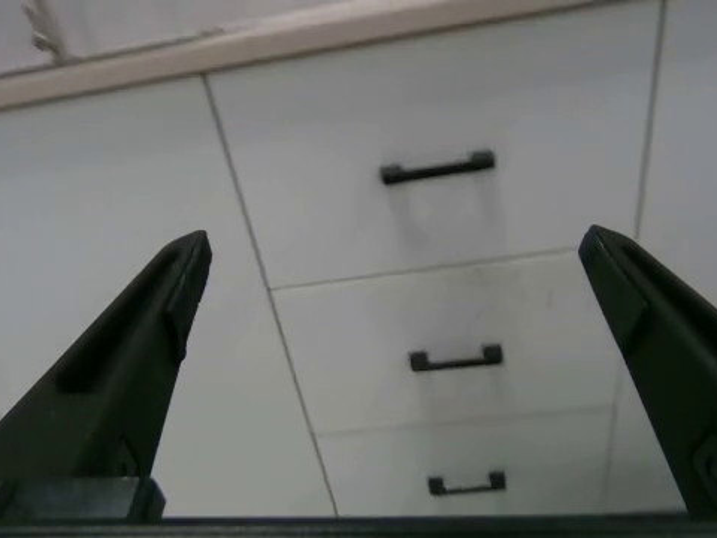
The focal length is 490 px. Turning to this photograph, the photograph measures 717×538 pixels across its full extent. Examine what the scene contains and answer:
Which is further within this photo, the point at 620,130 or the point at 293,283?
the point at 293,283

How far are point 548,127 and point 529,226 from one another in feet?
0.307

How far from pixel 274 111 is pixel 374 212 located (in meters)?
0.129

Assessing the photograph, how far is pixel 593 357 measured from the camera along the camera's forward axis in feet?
1.806

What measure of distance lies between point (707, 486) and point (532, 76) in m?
0.395

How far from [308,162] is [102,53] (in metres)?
0.200

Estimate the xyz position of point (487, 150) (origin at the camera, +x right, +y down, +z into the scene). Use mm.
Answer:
(117, -107, 444)

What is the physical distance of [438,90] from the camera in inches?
16.54

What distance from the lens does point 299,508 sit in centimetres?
68.4

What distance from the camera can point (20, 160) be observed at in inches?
18.37

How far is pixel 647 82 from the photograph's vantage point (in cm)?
41.4

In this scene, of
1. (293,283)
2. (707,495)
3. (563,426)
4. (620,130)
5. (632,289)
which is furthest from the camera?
(563,426)

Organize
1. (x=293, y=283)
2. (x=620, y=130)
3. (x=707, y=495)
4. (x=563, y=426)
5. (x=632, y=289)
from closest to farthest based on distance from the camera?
1. (x=707, y=495)
2. (x=632, y=289)
3. (x=620, y=130)
4. (x=293, y=283)
5. (x=563, y=426)

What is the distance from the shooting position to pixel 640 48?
0.401 m

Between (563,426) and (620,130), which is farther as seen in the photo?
(563,426)

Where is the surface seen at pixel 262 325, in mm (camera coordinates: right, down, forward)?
(-105, 61, 541)

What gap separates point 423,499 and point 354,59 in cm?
56.1

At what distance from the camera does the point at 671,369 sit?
0.305 ft

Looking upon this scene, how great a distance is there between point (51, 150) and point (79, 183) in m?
0.036

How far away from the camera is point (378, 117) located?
0.433 m

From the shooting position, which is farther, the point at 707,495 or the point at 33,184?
the point at 33,184

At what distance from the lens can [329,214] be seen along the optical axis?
1.566 ft

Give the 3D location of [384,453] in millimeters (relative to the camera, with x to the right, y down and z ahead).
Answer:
(34, 236, 627)
